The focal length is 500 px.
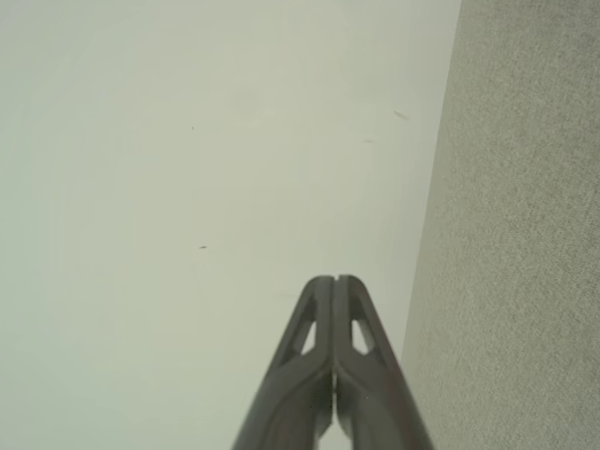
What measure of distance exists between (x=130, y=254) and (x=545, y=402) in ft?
1.58

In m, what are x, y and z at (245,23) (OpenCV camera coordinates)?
(-0.052, -0.197, 0.493)

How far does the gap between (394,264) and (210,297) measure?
0.23 meters

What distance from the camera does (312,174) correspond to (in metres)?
0.56

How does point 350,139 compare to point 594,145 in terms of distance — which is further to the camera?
point 350,139

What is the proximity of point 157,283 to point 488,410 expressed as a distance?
432 mm

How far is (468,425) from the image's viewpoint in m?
0.31

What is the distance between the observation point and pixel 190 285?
61.0 centimetres

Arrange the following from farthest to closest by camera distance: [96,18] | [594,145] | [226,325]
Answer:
[226,325] → [96,18] → [594,145]

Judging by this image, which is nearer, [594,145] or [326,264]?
[594,145]

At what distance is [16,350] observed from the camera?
62.9cm

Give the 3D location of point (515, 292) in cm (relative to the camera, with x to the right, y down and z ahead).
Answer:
(11.2, 3.5, 24.8)

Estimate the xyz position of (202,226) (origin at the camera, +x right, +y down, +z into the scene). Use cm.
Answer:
(-11.0, 0.2, 57.9)

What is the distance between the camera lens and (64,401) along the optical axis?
0.67 meters

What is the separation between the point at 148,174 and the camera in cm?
54.8

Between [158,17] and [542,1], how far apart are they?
368 millimetres

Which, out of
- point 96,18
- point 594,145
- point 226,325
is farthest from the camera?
point 226,325

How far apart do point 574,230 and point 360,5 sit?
0.37 metres

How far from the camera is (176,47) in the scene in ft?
1.63

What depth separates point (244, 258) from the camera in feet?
1.97

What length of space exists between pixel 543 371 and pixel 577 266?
0.06m

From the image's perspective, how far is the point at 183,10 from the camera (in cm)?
48.5
